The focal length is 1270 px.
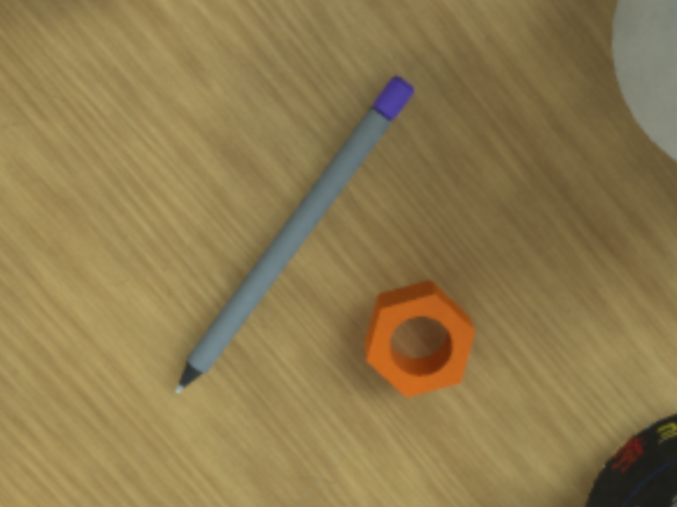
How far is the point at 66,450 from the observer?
35.9 cm

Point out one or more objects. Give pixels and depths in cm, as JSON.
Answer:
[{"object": "pen", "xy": [296, 229], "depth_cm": 33.6}, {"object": "nut", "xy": [431, 366], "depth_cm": 34.6}]

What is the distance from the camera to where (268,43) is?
330 mm

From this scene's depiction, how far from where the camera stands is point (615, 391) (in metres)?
0.36

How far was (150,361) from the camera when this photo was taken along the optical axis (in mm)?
353
